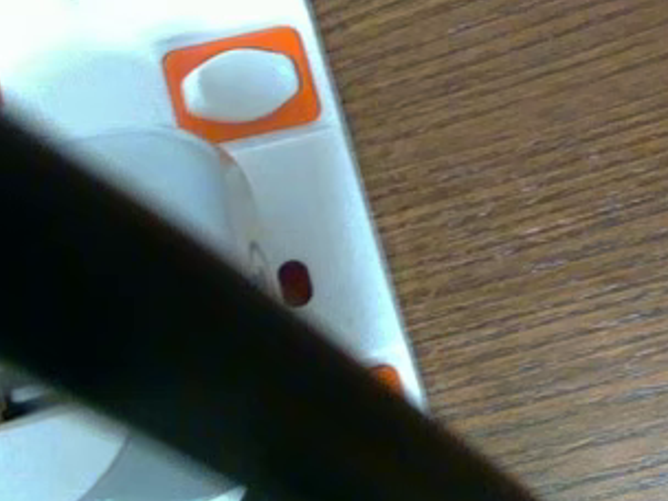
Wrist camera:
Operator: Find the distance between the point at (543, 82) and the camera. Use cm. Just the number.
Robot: 12.7
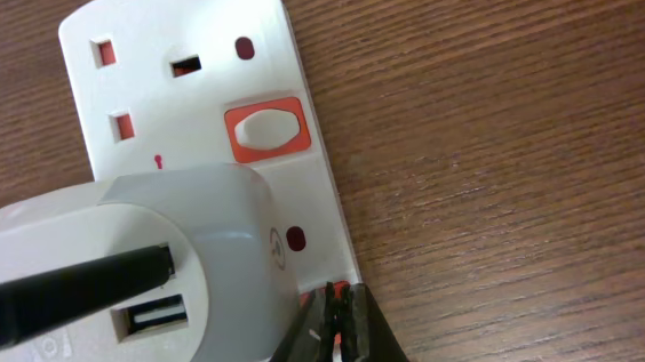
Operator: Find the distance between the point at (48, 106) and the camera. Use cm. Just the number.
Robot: 13.6
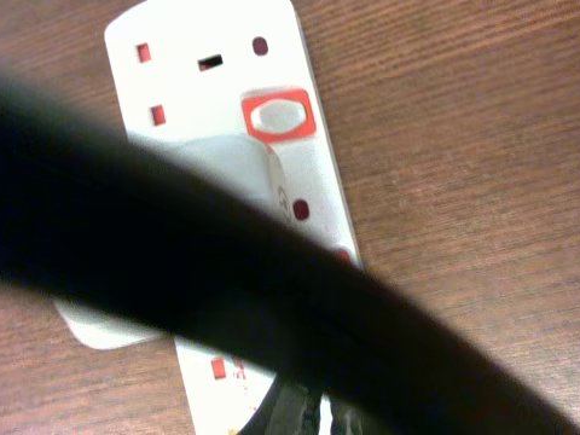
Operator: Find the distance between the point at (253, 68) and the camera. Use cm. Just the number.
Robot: 12.8
